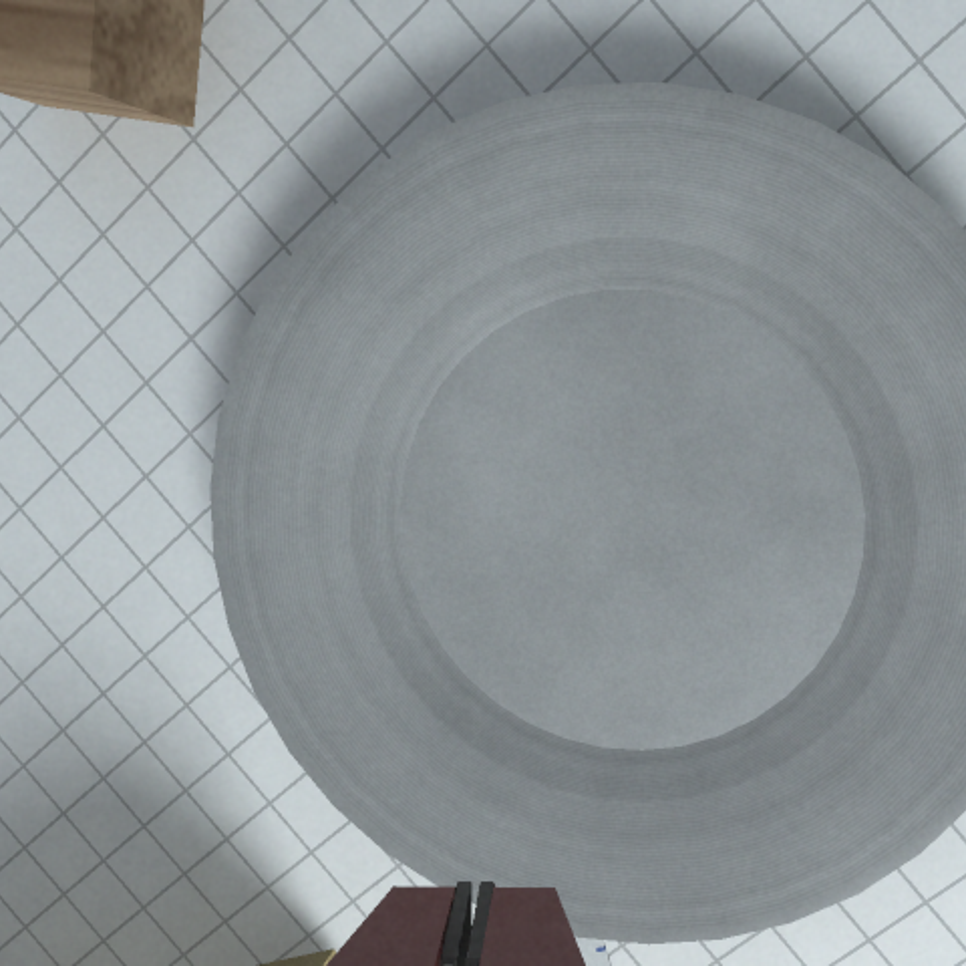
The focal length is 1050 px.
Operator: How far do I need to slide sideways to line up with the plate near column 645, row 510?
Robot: 2.5 centimetres to the right
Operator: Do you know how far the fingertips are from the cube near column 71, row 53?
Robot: 18.1 centimetres
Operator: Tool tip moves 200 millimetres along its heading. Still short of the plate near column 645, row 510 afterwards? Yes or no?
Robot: no
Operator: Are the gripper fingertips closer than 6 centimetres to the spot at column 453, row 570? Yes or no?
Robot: no
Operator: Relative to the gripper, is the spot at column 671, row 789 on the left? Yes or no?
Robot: no
